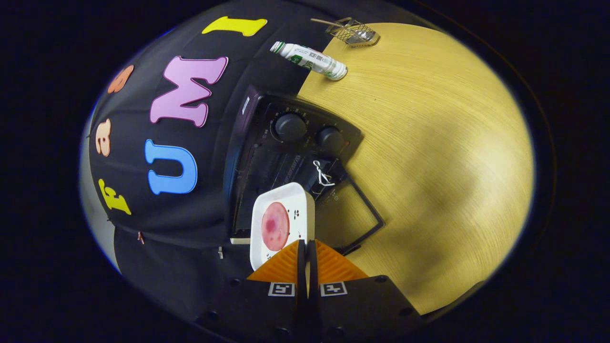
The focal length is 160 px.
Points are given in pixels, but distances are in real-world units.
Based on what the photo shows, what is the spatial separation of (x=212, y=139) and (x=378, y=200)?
67.0cm

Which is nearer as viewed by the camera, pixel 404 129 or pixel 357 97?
pixel 404 129

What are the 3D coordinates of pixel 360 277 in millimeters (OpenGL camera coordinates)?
(33, -73, -77)

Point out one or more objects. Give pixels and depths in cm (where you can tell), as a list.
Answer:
- wooden table (429, 143): 17.0 cm
- black toaster oven (290, 143): 20.0 cm
- white square plate (299, 200)
- small wire mesh basket (352, 32)

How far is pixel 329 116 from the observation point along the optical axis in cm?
19.7

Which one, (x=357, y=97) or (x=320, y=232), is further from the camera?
(x=320, y=232)

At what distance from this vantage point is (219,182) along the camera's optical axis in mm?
696

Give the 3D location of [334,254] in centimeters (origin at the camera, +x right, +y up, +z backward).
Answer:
(2.1, -7.2, -11.3)

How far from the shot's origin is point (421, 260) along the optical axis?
0.507ft

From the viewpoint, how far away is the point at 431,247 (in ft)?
0.489

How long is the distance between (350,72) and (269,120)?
29.5 centimetres

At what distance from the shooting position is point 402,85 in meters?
0.190

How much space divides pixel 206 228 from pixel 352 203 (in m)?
0.915

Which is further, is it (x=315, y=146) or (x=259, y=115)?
(x=315, y=146)

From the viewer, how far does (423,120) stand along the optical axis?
0.173 m

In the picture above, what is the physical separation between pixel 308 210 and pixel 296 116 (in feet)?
0.397

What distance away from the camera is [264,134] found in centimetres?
17.6

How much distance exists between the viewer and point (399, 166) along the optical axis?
212 mm
